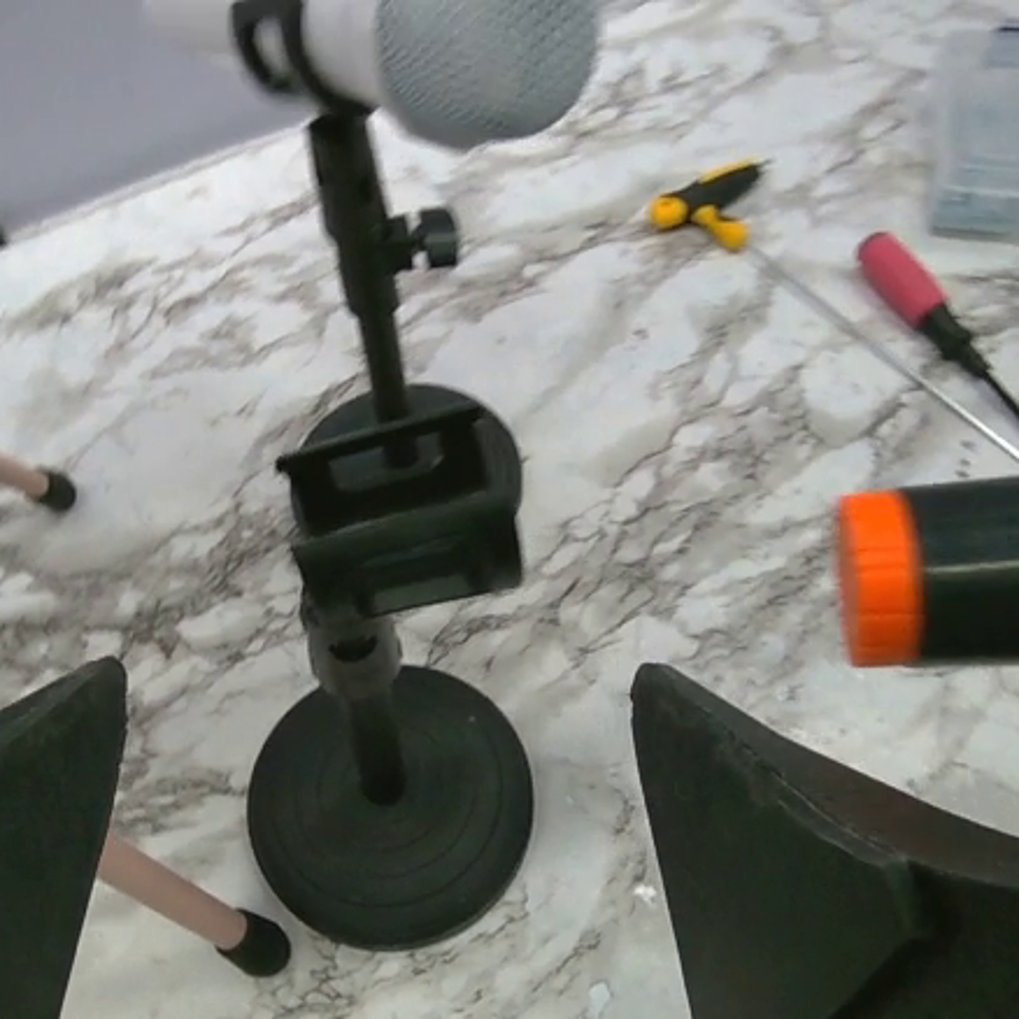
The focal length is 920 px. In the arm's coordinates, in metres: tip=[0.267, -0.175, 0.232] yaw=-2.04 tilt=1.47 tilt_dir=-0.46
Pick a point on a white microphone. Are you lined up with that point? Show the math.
White microphone: pixel (466, 70)
Spot straight below the gripper: (462, 962)
Error right in the picture ≈ 0.020 m
Error up in the picture ≈ 0.124 m
Picture right, in the arm's axes = (cos(yaw), sin(yaw)) = (cos(-2.04), sin(-2.04)) = (-0.452, -0.892)
Picture up, in the arm's axes = (-sin(yaw), cos(yaw)) = (0.892, -0.452)
Move = error right × picture right + error up × picture up = 0.020 × (-0.452, -0.892) + 0.124 × (0.892, -0.452) = (0.102, -0.074) m
Goal = tip + move = (0.267, -0.175) + (0.102, -0.074) = (0.369, -0.249) m
Distance to move = √(0.102² + (-0.074)²) = 0.126 m
Lined up (within 0.02 m)? 0.126 ≥ 0.02, so no
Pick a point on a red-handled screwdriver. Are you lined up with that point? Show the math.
Red-handled screwdriver: pixel (906, 284)
Spot straight below the gripper: (462, 962)
Error right in the picture ≈ 0.239 m
Error up in the picture ≈ 0.312 m
Picture right, in the arm's axes = (cos(yaw), sin(yaw)) = (cos(-2.04), sin(-2.04)) = (-0.452, -0.892)
Picture up, in the arm's axes = (-sin(yaw), cos(yaw)) = (0.892, -0.452)
Move = error right × picture right + error up × picture up = 0.239 × (-0.452, -0.892) + 0.312 × (0.892, -0.452) = (0.170, -0.354) m
Goal = tip + move = (0.267, -0.175) + (0.170, -0.354) = (0.437, -0.529) m
Distance to move = √(0.170² + (-0.354)²) = 0.393 m
Lined up (within 0.02 m)? 0.393 ≥ 0.02, so no
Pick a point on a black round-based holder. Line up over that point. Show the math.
Black round-based holder: pixel (389, 801)
Spot straight below the gripper: (462, 962)
Error right in the picture ≈ -0.025 m
Error up in the picture ≈ 0.054 m
Picture right, in the arm's axes = (cos(yaw), sin(yaw)) = (cos(-2.04), sin(-2.04)) = (-0.452, -0.892)
Picture up, in the arm's axes = (-sin(yaw), cos(yaw)) = (0.892, -0.452)
Move = error right × picture right + error up × picture up = -0.025 × (-0.452, -0.892) + 0.054 × (0.892, -0.452) = (0.059, -0.002) m
Goal = tip + move = (0.267, -0.175) + (0.059, -0.002) = (0.326, -0.177) m
Distance to move = √(0.059² + (-0.002)²) = 0.059 m
Lined up to begin with (within 0.02 m)? 0.059 ≥ 0.02, so no
